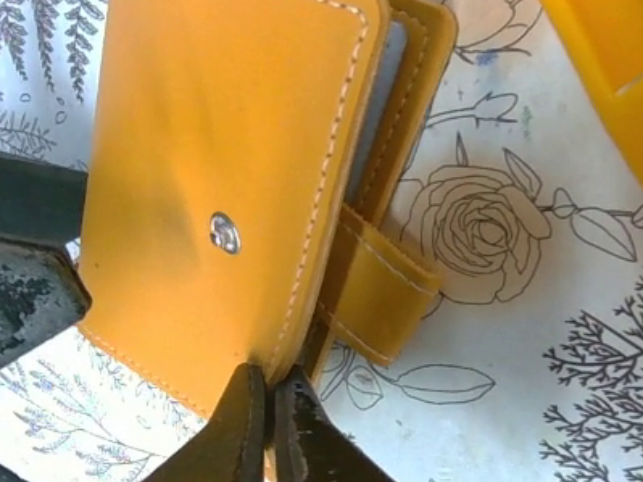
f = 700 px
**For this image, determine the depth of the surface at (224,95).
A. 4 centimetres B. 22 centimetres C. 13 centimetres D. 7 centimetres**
C

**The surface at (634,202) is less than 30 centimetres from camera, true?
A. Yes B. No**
A

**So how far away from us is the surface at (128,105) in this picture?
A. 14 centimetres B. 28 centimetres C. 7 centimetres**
A

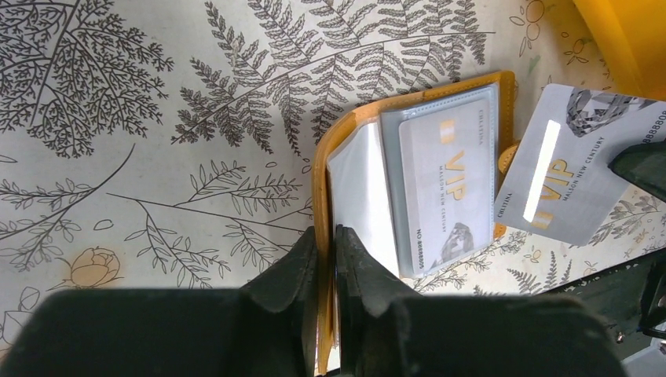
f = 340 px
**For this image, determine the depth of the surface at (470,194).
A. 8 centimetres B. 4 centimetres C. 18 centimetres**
C

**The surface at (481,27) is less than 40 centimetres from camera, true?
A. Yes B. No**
A

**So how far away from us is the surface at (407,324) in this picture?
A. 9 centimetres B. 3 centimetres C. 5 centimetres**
B

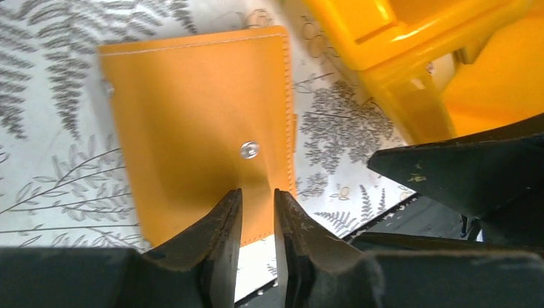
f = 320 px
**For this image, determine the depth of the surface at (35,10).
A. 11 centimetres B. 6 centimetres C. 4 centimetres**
A

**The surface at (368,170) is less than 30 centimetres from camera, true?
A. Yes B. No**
A

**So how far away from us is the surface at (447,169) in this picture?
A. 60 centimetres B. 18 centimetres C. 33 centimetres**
B

